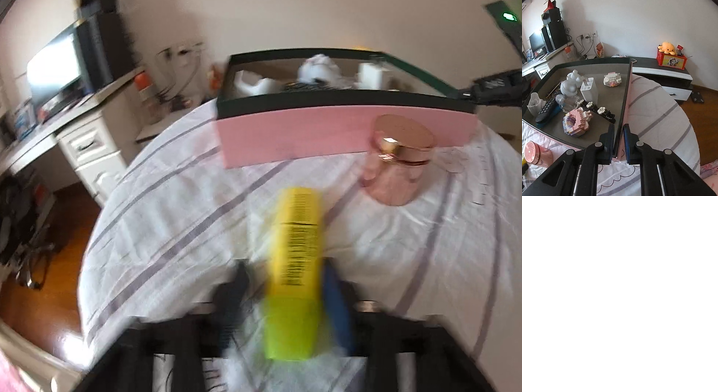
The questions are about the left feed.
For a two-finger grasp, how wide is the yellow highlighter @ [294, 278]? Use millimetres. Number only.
24

